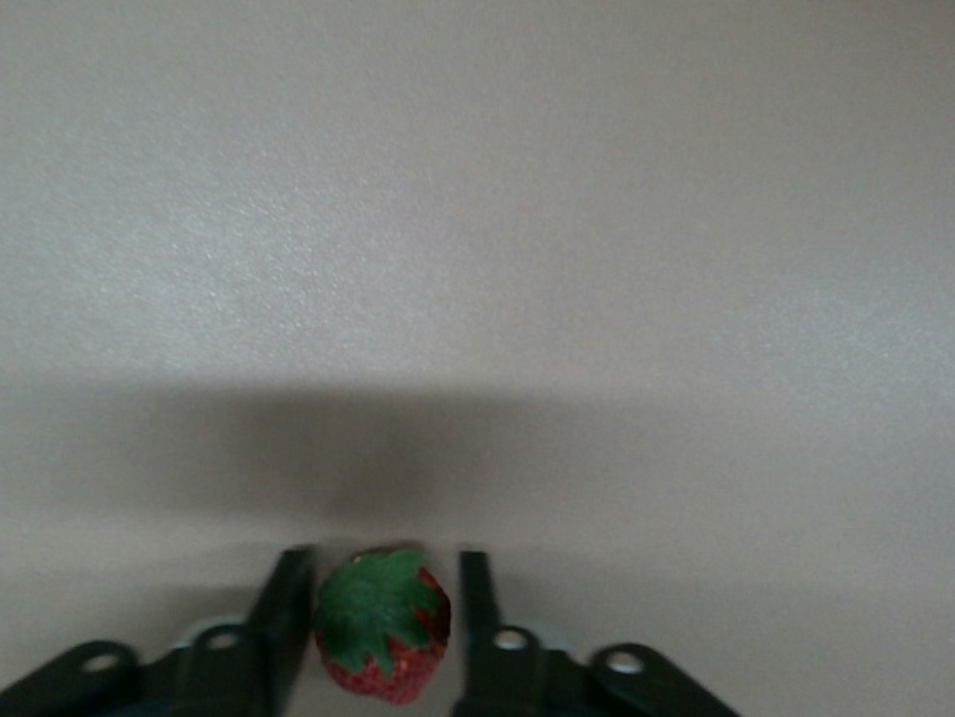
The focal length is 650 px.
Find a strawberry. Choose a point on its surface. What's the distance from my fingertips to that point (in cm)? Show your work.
Where the fingertips would meet: at (383, 589), depth ≈ 16.4 cm
Strawberry: at (382, 613), depth ≈ 14.0 cm
Forward = object depth − fingertip depth = 14.0 − 16.4 = -2.4 cm
Right of the fingertips ≈ 0.1 cm
Down from the fingertips ≈ -0.4 cm
Distance = √(forward² + right² + down²) = √((-2.4)² + 0.1² + (-0.4)²) = 2.4 cm
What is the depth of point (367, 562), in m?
0.15
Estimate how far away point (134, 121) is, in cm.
15.6
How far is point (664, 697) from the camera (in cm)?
10.0
